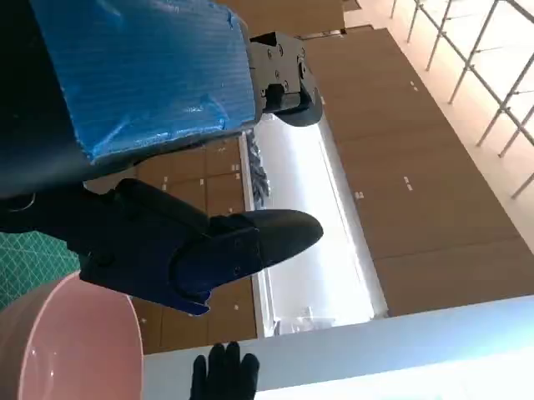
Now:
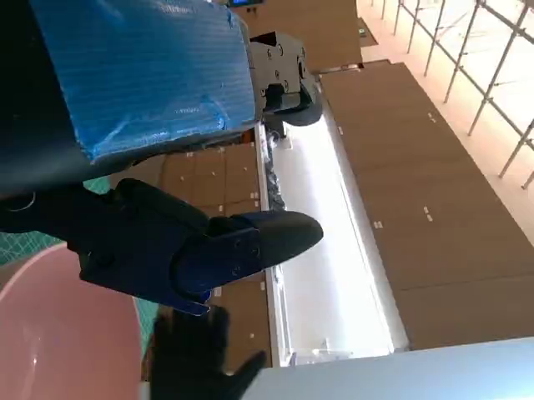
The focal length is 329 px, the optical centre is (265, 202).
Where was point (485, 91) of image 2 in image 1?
[466, 58]
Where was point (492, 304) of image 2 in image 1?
[467, 269]
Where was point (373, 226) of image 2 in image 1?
[354, 196]
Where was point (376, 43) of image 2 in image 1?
[359, 8]
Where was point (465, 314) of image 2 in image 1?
[442, 280]
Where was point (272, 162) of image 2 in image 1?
[253, 134]
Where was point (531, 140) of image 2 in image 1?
[510, 108]
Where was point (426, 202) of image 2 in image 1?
[407, 172]
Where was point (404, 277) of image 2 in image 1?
[384, 246]
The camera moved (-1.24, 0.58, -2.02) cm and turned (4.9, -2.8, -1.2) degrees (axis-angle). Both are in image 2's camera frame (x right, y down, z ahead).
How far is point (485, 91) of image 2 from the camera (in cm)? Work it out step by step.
In image 1: (466, 58)
Lens distortion: small
Corrected for the turn = (466, 58) rotated by (-4.9, 2.8, 1.2) degrees = (484, 91)
Disparity in x = 484 - 485 = -1 px, too small to triangulate
Estimated depth: about 341.7 cm
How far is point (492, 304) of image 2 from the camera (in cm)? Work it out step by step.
In image 1: (467, 269)
Lens distortion: small
Corrected for the turn = (467, 269) rotated by (-4.9, 2.8, 1.2) degrees = (493, 306)
Disparity in y = 306 - 304 = 2 px, too small to triangulate
Estimated depth: about 172.8 cm
